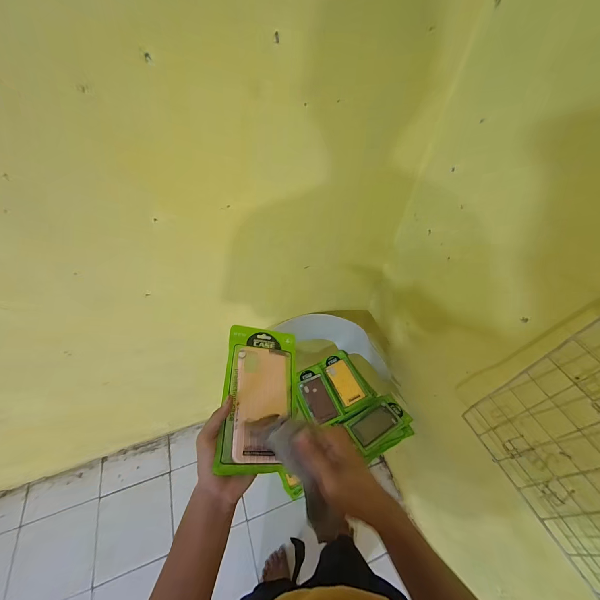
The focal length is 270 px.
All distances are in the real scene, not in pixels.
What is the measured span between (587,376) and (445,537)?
977 millimetres

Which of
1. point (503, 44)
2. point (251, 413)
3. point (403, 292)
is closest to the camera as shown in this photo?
point (251, 413)

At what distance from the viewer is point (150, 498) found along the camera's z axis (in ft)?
4.206

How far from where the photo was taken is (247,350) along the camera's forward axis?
1.436ft

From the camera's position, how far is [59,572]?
3.663ft

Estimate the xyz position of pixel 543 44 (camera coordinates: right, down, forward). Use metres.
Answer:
(0.384, -0.402, 0.430)

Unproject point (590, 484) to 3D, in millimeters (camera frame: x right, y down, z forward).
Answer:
(506, 321, 475)

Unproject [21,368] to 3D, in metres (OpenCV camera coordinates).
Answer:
(-1.161, 0.284, 1.136)

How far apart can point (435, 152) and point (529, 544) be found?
3.239ft

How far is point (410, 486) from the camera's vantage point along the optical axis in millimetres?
1207

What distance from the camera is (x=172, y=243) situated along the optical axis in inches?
45.36

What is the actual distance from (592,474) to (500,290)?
349mm

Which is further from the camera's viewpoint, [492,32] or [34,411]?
[34,411]

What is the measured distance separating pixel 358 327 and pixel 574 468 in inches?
24.19

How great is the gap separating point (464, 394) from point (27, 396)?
5.482 feet

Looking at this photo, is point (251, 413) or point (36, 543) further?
point (36, 543)

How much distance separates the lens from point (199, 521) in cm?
32.8

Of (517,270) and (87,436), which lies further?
(87,436)

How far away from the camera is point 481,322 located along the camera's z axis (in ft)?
2.159

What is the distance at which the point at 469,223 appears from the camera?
24.72 inches

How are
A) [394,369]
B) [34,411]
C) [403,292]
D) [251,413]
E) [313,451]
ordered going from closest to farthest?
[313,451] < [251,413] < [403,292] < [394,369] < [34,411]

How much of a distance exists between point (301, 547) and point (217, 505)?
0.804ft

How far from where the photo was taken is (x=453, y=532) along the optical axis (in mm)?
992
